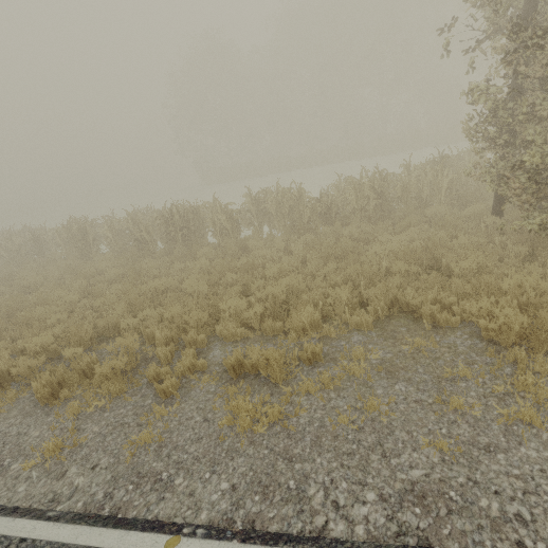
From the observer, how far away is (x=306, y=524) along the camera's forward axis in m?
3.04

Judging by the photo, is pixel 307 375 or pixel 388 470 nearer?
pixel 388 470

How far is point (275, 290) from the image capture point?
6881mm

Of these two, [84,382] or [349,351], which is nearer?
[349,351]

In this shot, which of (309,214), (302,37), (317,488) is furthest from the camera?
(302,37)

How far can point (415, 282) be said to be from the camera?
6.63 meters

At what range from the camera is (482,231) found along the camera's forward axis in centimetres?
831

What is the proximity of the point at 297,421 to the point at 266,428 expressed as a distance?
0.40m

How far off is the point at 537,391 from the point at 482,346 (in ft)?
3.23

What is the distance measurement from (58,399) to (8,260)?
16433 mm

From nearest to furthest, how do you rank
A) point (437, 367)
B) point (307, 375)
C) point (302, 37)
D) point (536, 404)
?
point (536, 404) → point (437, 367) → point (307, 375) → point (302, 37)

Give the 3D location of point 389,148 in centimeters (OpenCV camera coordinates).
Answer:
(1072, -1156, 3073)

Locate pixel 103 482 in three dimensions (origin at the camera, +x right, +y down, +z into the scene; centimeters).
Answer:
(-197, 242, 402)

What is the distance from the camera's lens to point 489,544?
2575 mm

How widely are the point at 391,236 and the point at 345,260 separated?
1.69m

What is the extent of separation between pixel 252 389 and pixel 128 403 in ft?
6.49

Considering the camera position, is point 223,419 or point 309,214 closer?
point 223,419

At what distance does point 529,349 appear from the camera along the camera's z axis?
4.32 metres

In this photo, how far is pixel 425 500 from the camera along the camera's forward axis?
3.00m
